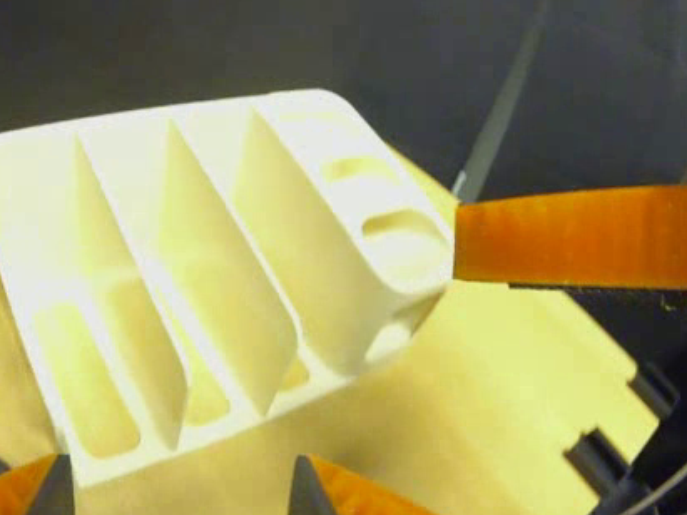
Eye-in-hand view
Depth ordering question: the surface at <315, 383> in front of the surface at <293, 62> relative to the camera? Return a boolean. true
Depth ordering question: the surface at <380, 390> in front of the surface at <335, 84> relative to the camera? Return a boolean. true
Depth ordering question: the surface at <203, 350> in front of the surface at <540, 178> relative to the camera? Return a boolean. true
